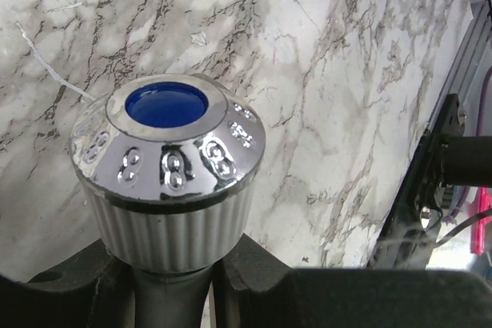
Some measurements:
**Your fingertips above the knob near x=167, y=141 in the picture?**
no

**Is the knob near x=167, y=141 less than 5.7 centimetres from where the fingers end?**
no

